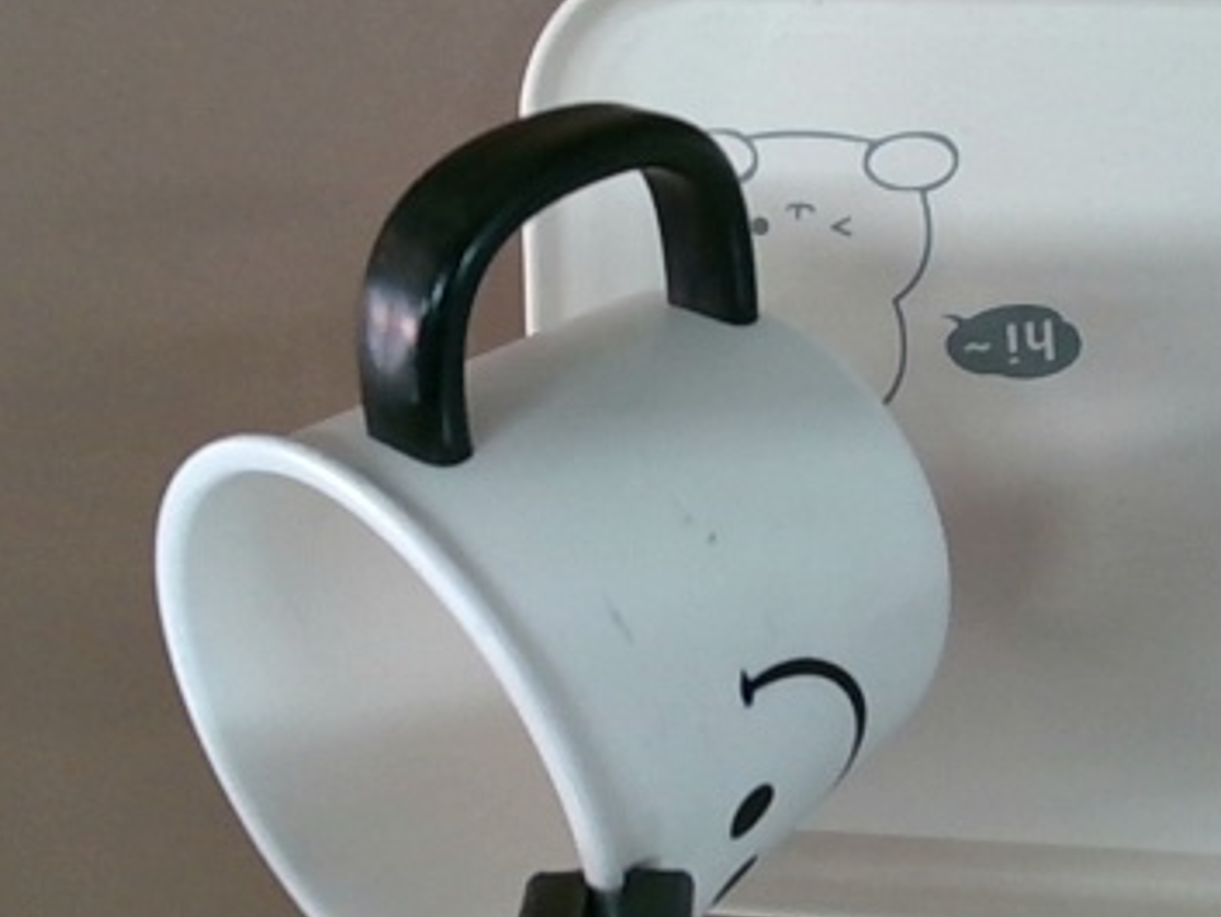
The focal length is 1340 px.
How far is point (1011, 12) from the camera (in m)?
0.265
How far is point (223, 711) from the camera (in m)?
0.184
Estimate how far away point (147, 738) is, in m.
0.337
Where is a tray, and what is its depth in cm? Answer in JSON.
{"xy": [1181, 240], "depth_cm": 27.5}
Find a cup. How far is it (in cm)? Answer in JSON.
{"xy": [603, 634], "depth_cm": 14.3}
